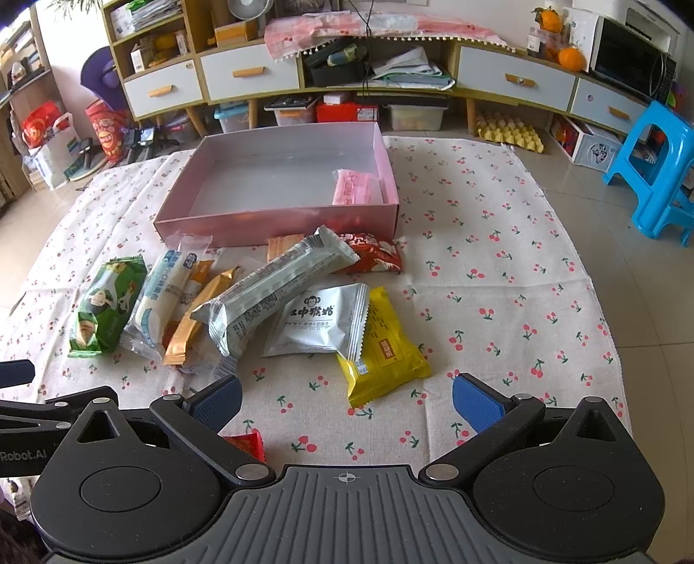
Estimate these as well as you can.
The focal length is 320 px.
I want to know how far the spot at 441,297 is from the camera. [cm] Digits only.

27.7

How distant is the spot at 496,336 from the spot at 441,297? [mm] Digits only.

60

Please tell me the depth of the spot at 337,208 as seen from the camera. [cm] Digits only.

28.8

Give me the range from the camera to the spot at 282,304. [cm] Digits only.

24.6

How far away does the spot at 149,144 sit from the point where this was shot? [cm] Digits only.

104.7

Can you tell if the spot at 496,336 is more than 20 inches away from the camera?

No

